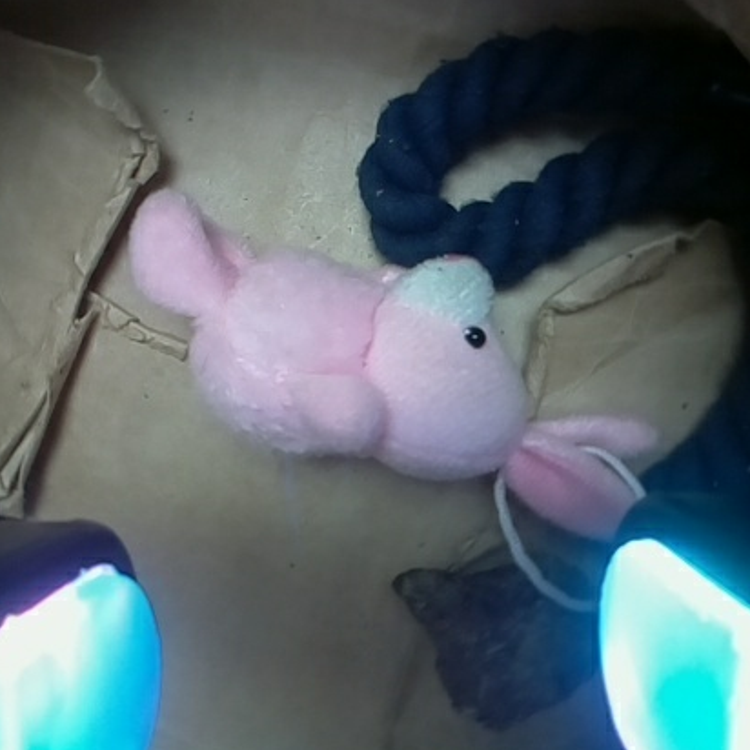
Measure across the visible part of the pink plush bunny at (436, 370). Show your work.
True size ≈ 9.9 cm
Edge pixels: (141, 288), (651, 431)
Apparent size = √((651 − 141)² + (431 − 288)²) = 530 px
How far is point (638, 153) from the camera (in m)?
0.111
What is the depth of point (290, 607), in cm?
13.6
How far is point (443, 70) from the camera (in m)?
0.117
